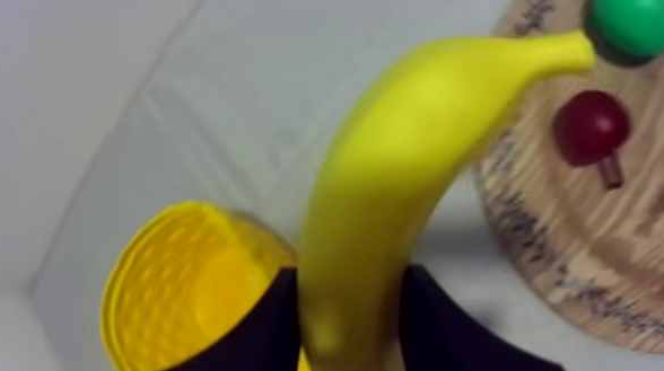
(1) Camera-to-surface at (x=151, y=62) range in mm? Just the number.
Solution: 480
(2) How far does the camera sit from the surface at (x=463, y=11) in mm? Just the number.
Solution: 334
(3) I'm wondering how far the surface at (x=15, y=233) is from the surface at (x=600, y=115). I need it in mm. Just the number.
Solution: 701
(4) What's the camera depth reading for the surface at (x=600, y=115) in mm? Just the number.
Solution: 246
(5) What's nearer the camera in this picture, the surface at (x=330, y=78) or the surface at (x=15, y=233)?
Solution: surface at (x=330, y=78)
(6) If you stretched a string from the surface at (x=151, y=62) straight to the surface at (x=463, y=11), how long would it be in mm? Just the number.
Solution: 358
(7) Work out how far the surface at (x=466, y=210) is from the camera's viewpoint. I need it in mm. Just the number.
Solution: 327
